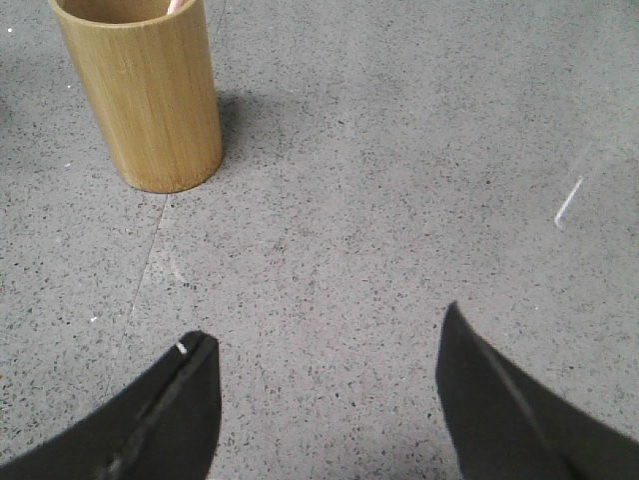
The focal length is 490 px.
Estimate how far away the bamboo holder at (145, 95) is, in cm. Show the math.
Actual span: about 7.7 cm
Edge pixels: (87, 99), (214, 82)
Span in pixels = sqrt((214 - 87)^2 + (99 - 82)^2) = 128 px
Distance = focal length * actual span / span in pixels = 490 * 7.7 / 128 = 29.5 cm
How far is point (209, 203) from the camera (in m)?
0.353
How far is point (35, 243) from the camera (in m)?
0.328
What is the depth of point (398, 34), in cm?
48.8
